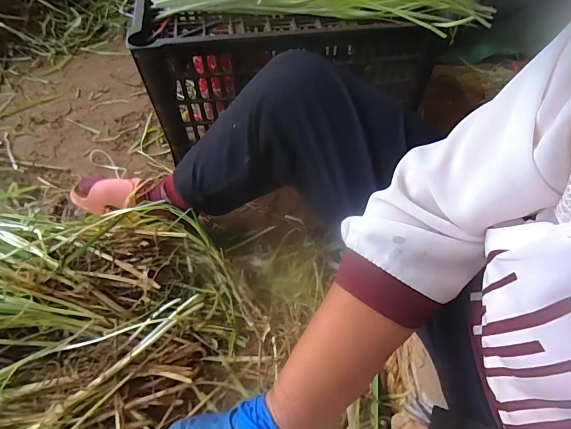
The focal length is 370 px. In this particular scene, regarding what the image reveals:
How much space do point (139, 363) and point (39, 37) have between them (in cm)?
88.0

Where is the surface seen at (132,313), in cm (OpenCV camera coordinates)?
(-21.2, 13.5, 56.2)

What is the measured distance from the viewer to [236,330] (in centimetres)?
59.2

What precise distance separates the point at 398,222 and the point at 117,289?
464 mm

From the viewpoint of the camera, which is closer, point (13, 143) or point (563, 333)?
point (563, 333)

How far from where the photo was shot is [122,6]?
108.1 centimetres

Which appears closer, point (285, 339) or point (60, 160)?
point (285, 339)

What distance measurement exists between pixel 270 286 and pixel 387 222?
37.9 centimetres

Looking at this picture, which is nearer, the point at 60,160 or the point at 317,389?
the point at 317,389

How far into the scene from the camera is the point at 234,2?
1.916 feet

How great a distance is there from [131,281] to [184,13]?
16.83 inches

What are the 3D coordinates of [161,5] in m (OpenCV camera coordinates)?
(-0.202, -0.345, 0.590)

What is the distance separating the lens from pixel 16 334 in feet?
1.767

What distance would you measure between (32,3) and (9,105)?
30.2cm

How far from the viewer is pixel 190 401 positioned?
548 millimetres

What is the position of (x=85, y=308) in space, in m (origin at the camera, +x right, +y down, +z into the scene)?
(-0.270, 0.124, 0.554)

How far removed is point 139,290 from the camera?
58.1cm

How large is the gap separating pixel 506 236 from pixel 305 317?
0.427 meters

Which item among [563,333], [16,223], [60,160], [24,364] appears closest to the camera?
[563,333]

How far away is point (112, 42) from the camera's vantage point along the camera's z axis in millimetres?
1012

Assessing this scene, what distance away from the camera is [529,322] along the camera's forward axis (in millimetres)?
183

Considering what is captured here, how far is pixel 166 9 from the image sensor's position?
596mm

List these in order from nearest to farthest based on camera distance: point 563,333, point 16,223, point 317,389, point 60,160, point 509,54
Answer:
point 563,333
point 317,389
point 16,223
point 60,160
point 509,54
